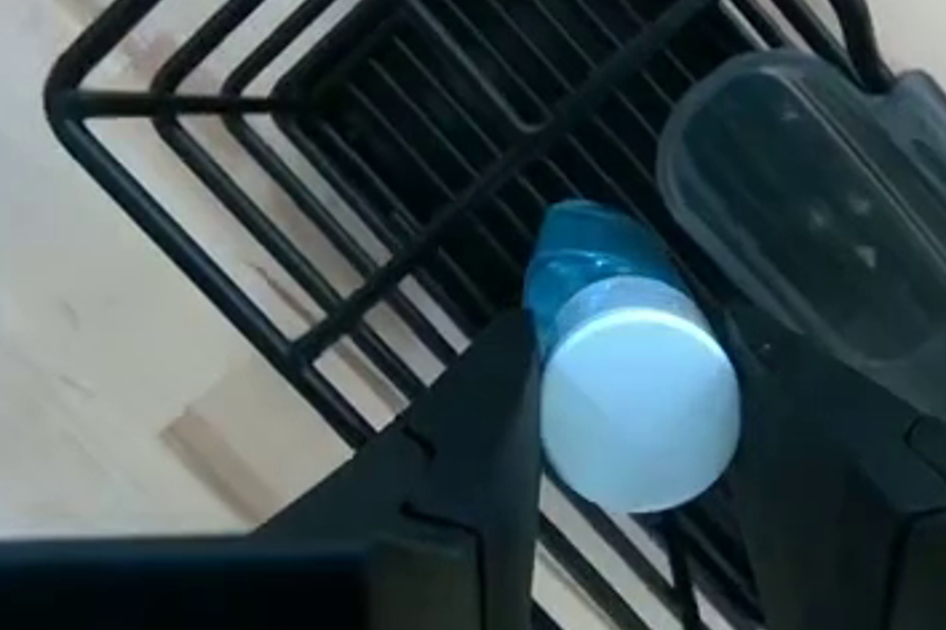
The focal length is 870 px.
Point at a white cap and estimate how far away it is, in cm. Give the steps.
Position in the image: (640, 385)
Edge pixels: (640, 278), (640, 511)
Size in pixels = 511 − 278 = 233 px
Actual size ≈ 2.6 cm
Distance = focal length × actual size / size in pixels = 870 × 2.6 / 233 = 9.7 cm
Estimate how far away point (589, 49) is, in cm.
19.9
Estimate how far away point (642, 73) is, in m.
0.196
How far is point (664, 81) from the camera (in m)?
0.198
